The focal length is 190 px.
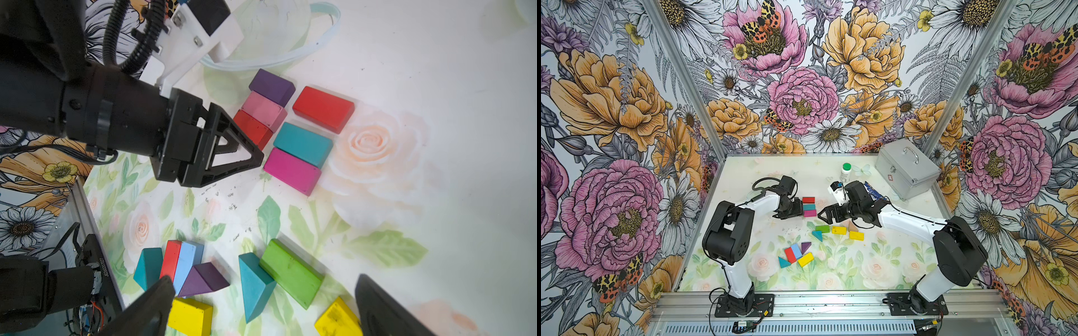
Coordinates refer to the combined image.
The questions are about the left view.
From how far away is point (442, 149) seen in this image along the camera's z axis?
0.158 meters

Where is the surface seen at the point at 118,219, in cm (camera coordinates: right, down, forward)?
(-28.8, 8.0, 37.3)

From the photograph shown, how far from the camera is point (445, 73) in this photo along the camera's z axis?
169 millimetres

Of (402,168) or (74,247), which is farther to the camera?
(74,247)

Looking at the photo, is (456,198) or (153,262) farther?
(153,262)

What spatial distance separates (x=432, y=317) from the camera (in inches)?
5.51

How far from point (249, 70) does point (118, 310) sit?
0.416 metres

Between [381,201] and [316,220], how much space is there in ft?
0.197

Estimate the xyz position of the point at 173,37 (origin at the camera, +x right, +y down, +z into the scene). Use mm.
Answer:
(-71, -101, 148)

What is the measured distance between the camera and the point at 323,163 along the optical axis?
199 millimetres

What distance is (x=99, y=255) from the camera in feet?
1.196

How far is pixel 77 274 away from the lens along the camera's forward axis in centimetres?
32.0

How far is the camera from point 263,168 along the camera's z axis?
22.4 centimetres

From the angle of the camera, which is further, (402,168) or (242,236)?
(242,236)

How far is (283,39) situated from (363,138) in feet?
0.596

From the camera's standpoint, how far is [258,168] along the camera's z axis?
241mm

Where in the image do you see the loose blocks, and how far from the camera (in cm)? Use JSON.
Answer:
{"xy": [290, 273], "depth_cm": 18.1}

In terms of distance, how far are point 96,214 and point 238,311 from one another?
409 mm
